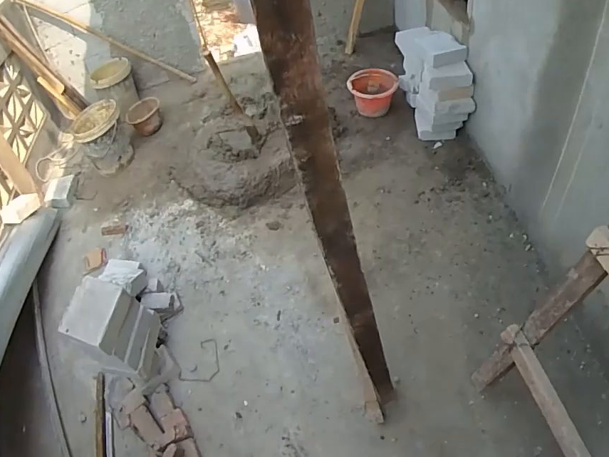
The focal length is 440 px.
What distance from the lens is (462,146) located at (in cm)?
219.1

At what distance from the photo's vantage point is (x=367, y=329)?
938 mm

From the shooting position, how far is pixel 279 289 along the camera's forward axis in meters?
1.93

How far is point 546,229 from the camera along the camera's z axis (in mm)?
1646

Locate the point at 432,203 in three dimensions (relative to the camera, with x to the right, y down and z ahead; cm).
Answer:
(61.6, -12.3, 205.6)

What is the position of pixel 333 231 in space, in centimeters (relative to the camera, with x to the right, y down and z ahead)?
(4.2, 0.5, 64.1)

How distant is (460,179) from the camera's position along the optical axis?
6.926 ft

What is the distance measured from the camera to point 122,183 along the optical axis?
269.4cm

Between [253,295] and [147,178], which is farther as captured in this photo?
[147,178]

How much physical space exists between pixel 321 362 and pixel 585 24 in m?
1.55

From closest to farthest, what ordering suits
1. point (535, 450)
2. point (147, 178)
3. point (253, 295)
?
point (535, 450)
point (253, 295)
point (147, 178)

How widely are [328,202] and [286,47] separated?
0.24 metres

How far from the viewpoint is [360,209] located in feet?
6.81

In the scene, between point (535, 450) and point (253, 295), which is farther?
point (253, 295)

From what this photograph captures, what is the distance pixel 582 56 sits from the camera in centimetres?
109.9

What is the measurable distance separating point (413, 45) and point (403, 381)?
1.67 m

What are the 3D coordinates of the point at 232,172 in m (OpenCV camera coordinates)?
(-0.387, -0.289, 2.301)

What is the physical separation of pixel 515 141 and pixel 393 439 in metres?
1.34

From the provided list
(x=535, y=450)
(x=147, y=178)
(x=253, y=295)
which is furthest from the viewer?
(x=147, y=178)

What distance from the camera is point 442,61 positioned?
1.98 metres

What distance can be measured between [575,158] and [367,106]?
142.6cm

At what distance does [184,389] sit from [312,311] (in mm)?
645
